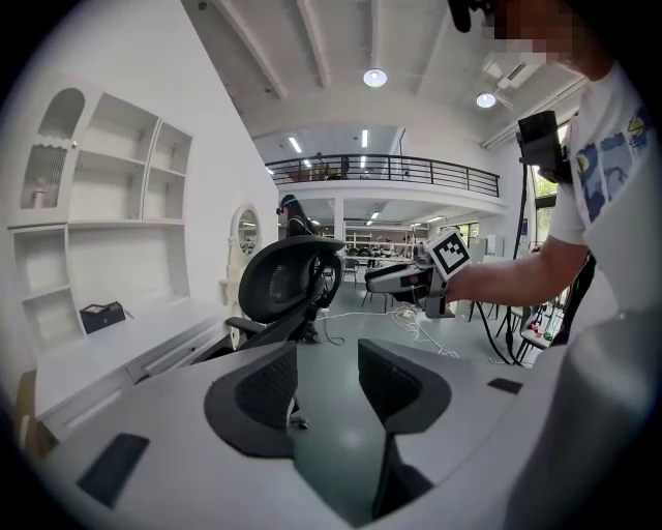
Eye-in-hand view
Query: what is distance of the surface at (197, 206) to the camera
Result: Around 102.0 cm.
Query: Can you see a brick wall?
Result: No.
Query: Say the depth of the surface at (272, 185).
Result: Around 233.3 cm.
